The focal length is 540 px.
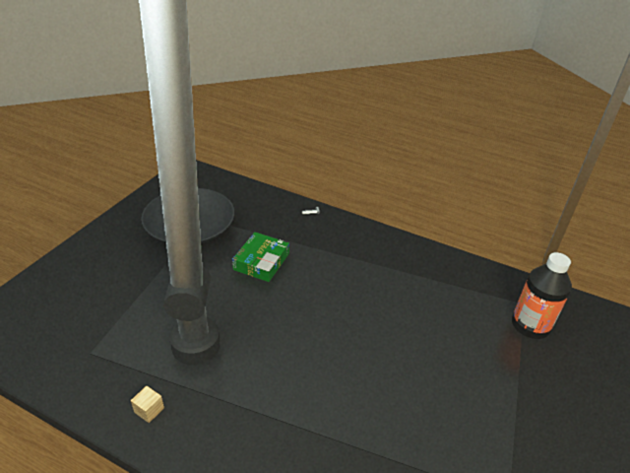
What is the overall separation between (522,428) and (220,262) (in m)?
0.552

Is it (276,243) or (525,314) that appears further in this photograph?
(276,243)

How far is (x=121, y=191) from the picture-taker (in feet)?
8.778

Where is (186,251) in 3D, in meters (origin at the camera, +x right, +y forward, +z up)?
(-0.160, 0.676, -0.019)

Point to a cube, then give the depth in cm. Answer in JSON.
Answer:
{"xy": [147, 404], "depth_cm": 71.7}

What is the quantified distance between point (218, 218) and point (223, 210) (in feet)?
0.063

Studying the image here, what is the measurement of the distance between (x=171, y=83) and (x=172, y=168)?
100 millimetres

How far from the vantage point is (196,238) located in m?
0.675

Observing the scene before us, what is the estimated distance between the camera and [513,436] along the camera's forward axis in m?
0.733

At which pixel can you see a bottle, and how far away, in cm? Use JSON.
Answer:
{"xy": [542, 298], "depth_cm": 81.4}

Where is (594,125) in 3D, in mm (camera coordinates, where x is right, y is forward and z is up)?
(1776, 3445, 705)

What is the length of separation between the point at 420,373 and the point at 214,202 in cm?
52.6

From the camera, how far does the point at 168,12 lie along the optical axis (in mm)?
492

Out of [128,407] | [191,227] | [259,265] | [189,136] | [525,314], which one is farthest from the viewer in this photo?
[259,265]

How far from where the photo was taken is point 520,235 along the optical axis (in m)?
2.549

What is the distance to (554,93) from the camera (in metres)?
3.801

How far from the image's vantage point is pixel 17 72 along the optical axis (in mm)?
3213

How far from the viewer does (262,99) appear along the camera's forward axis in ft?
11.577

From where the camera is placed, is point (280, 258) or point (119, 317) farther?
point (280, 258)
